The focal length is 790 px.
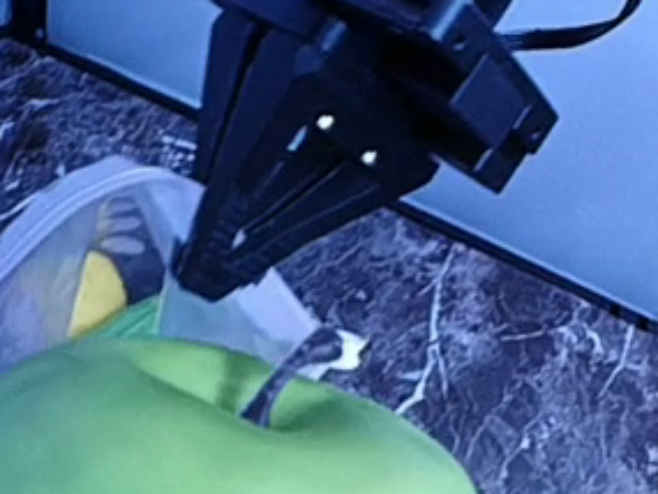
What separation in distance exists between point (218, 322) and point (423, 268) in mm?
405

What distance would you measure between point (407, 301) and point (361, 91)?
0.413 m

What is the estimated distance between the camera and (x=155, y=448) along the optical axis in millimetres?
74

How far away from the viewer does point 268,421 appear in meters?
0.093

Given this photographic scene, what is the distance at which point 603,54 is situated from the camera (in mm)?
593

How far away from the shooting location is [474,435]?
533 millimetres

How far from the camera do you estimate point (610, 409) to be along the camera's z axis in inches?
22.68

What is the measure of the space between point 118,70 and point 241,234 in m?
0.623

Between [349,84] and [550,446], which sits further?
[550,446]

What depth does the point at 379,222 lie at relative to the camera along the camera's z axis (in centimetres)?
65.5

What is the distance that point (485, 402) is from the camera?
55.4 centimetres

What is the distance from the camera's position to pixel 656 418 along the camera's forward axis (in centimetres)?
58.0

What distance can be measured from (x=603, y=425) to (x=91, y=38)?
0.610 m

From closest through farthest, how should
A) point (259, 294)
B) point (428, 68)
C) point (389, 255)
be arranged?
point (428, 68), point (259, 294), point (389, 255)

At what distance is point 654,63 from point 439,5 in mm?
478

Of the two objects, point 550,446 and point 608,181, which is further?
point 608,181

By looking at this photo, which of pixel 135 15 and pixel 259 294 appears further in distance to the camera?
pixel 135 15

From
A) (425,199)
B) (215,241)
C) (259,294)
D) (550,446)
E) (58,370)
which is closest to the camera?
(58,370)

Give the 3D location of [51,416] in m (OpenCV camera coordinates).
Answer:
(-0.028, 0.018, 0.077)

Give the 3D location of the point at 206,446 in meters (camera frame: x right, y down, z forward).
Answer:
(-0.012, 0.020, 0.076)

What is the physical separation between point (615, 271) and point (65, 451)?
0.706 metres

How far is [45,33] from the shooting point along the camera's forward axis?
78.4 cm

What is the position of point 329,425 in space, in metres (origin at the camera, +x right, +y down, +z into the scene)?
(0.000, 0.021, 0.090)
